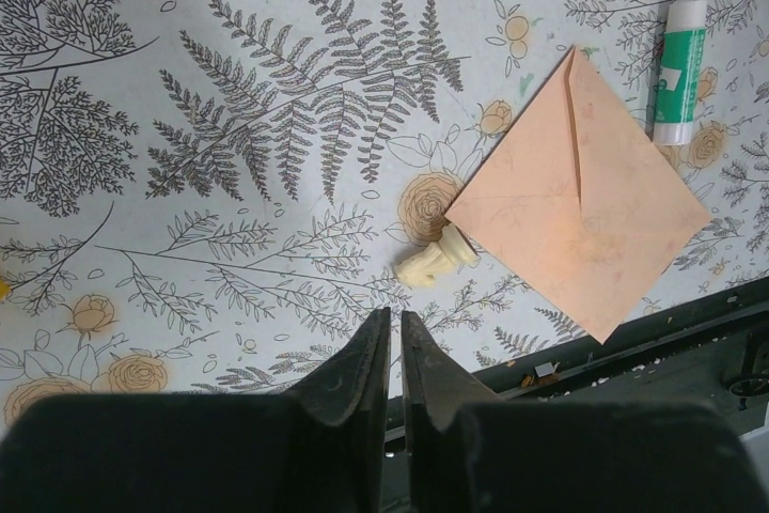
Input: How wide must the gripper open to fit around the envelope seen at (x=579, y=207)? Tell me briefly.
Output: I'd put it at 111 mm.
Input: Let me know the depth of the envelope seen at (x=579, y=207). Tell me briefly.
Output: Roughly 273 mm from the viewpoint.
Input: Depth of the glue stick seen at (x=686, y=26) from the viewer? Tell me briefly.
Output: Depth: 239 mm.
